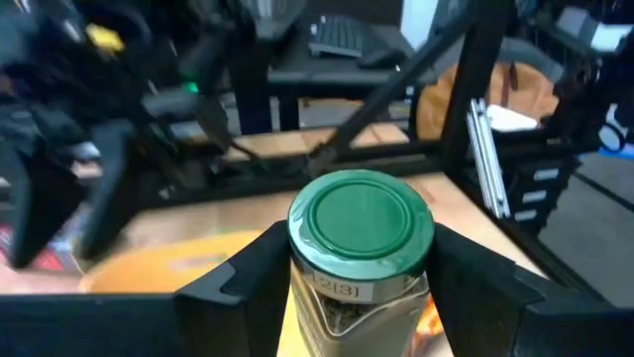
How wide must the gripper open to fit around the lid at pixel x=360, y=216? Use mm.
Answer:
~41mm.
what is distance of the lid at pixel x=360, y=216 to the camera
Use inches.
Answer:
~3.6in.
